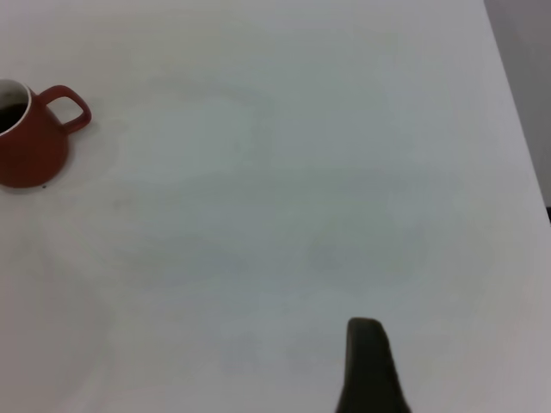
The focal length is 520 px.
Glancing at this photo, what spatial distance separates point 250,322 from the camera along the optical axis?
492 millimetres

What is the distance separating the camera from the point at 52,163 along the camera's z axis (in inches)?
22.19

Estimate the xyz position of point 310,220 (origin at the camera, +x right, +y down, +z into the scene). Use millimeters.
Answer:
(41, 10, 543)

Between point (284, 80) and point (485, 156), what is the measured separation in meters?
0.246

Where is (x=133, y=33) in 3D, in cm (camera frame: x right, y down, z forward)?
(-17.8, -23.1, 68.3)

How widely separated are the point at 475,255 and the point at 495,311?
0.188 ft

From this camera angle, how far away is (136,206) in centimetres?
55.7

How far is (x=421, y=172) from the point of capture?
0.566m

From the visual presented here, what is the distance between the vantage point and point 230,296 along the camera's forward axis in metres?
0.505

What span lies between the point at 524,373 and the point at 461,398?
6.2cm

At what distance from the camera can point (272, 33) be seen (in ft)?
2.219

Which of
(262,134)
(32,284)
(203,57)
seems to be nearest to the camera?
(32,284)

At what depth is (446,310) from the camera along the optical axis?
493mm

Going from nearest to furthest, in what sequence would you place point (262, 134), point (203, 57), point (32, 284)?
point (32, 284) → point (262, 134) → point (203, 57)

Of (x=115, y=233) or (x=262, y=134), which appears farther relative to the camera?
(x=262, y=134)

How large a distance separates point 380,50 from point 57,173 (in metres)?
0.411

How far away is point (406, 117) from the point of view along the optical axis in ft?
1.979

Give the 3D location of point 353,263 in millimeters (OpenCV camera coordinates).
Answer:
(82, 52, 518)

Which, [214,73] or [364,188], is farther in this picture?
[214,73]

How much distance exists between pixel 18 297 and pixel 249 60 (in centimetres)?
37.5

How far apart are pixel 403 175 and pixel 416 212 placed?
45 mm

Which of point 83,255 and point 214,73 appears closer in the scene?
point 83,255

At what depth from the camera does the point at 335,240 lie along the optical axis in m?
0.531
